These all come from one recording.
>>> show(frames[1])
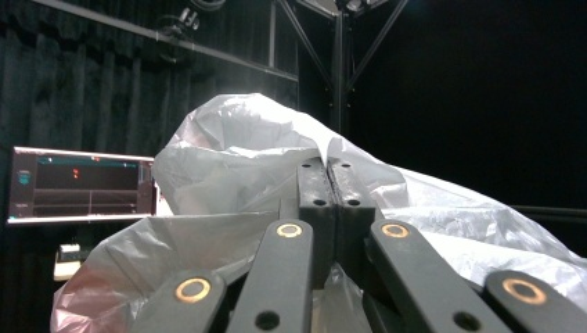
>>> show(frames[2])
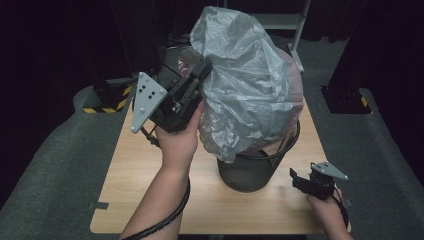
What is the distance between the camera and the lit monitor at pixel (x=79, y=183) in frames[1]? About 148 cm.
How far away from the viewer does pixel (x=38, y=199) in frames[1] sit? About 138 cm.
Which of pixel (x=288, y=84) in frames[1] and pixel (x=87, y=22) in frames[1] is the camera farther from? Pixel (x=288, y=84) in frames[1].
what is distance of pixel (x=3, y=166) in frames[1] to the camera About 148 cm.
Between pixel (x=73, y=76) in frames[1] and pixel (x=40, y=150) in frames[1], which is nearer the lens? Pixel (x=40, y=150) in frames[1].
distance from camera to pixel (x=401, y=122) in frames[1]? About 136 cm.
